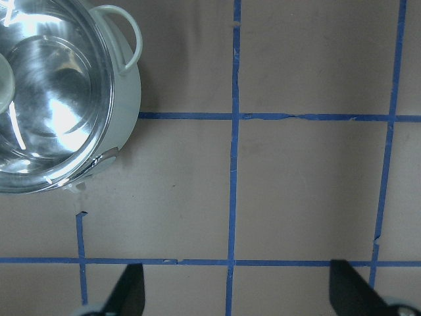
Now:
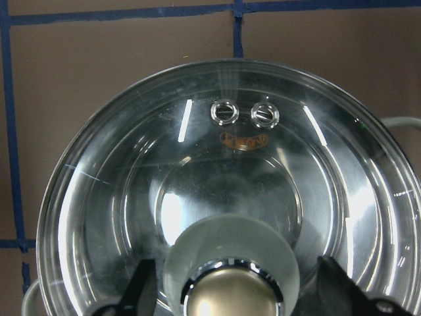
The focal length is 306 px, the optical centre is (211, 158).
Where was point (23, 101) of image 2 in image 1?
out of view
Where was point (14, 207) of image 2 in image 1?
out of view
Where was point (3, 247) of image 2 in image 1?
out of view
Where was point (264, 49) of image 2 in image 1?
out of view
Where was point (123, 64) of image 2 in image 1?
out of view
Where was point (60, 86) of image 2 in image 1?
out of view
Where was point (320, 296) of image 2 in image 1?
on the gripper
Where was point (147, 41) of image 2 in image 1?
out of view
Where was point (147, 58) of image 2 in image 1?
out of view
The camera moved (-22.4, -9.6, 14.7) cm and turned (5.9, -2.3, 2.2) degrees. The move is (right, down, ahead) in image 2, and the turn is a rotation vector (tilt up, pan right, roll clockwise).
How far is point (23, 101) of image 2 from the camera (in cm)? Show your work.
Same point in image 1: out of view, so can't triangulate
Estimated depth ~ 32.3 cm
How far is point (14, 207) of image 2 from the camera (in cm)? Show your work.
Same point in image 1: out of view, so can't triangulate
Estimated depth ~ 33.2 cm
